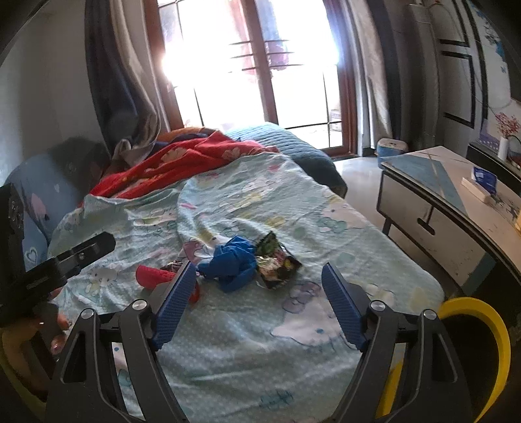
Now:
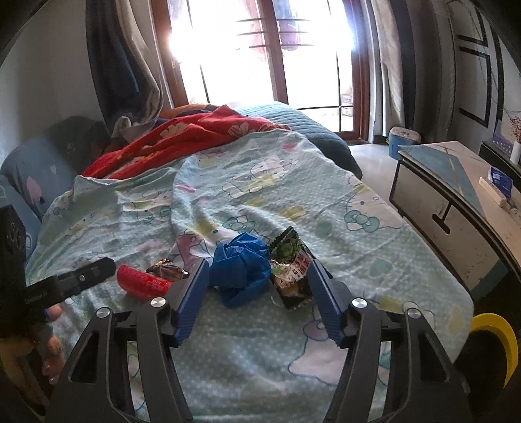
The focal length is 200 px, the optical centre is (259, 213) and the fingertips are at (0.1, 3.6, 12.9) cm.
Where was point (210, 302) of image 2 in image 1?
[211, 289]
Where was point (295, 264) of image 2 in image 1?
[274, 257]
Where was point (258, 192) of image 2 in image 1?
[248, 207]
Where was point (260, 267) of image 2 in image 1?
[248, 260]
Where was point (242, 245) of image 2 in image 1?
[234, 244]
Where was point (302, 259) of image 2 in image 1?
[279, 253]
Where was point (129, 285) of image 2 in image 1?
[146, 281]
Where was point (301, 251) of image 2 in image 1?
[279, 248]
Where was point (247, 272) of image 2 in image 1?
[238, 263]
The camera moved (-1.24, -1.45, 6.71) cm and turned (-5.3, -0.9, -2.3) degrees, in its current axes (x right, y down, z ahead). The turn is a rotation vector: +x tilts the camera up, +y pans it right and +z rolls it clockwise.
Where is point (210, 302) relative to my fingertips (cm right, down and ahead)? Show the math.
In image 1: (211, 289)
Lens distortion: small
With the camera's turn undone = (211, 289) rotated by (5.3, 0.9, 2.3) degrees = (213, 266)
Disparity in y = 266 - 302 = -36 px
Pixels from centre = 266 - 213 = 53 px
Depth = (focal length * move down - pixels from centre * move ahead) / disparity = (200 * (-1.45) - 53 * 6.71) / (-36) = (-290 - 355.63) / (-36) = -645.63 / (-36) = 17.9 cm
Right of the camera: about -4.8 cm
Down from the camera: about 8.7 cm
From the fingertips = (right, down, depth) - fingertips = (-4.8, 8.7, 17.9) - (0.1, 3.6, 12.9) = (-4.9, 5.1, 5.0) cm
Between the fingers? no
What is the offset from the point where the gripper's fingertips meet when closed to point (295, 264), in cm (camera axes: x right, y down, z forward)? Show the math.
In image 1: (274, 257)
Lens distortion: small
With the camera's turn undone = (274, 257) rotated by (5.3, 0.9, 2.3) degrees = (276, 239)
Disparity in y = 239 - 264 = -25 px
Pixels from centre = 239 - 213 = 26 px
Depth = (focal length * move down - pixels from centre * move ahead) / disparity = (200 * (-1.45) - 26 * 6.71) / (-25) = (-290 - 174.46) / (-25) = -464.46 / (-25) = 18.6 cm
Right of the camera = (x - centre x) * depth / focal length = (295 - 259) * 18.6 / 200 = 3.3 cm
Down from the camera = (y - centre y) * depth / focal length = (264 - 213) * 18.6 / 200 = 4.7 cm
From the fingertips = (right, down, depth) - fingertips = (3.3, 4.7, 18.6) - (0.1, 3.6, 12.9) = (3.2, 1.1, 5.7) cm
Between the fingers? no
